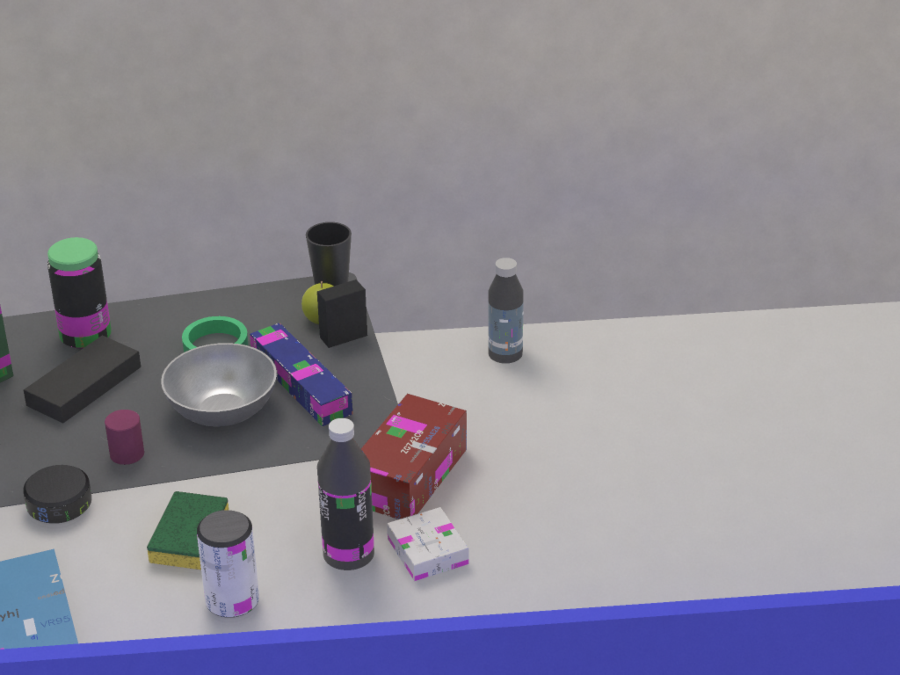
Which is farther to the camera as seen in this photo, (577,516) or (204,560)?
(577,516)

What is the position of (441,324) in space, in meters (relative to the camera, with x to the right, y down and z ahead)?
(-0.014, -0.022, 3.124)

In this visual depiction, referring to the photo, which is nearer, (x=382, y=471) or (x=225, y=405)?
(x=382, y=471)

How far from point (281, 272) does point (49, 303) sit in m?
0.39

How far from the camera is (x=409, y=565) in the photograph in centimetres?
225.5

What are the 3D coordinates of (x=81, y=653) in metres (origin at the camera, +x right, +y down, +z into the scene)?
(-0.379, 0.324, 1.862)

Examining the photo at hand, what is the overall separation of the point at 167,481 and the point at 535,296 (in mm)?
908

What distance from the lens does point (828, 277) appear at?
313.8 centimetres

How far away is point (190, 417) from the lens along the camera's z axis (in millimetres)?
2464

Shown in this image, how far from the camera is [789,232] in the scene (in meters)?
3.08

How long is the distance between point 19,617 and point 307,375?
1.797 ft

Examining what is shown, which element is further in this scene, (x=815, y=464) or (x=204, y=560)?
(x=815, y=464)

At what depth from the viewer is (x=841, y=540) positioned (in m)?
2.30

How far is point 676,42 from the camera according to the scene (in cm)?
285.1

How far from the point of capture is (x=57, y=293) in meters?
2.61

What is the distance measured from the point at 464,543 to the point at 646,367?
48.3 centimetres

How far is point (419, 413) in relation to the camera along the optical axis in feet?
7.93
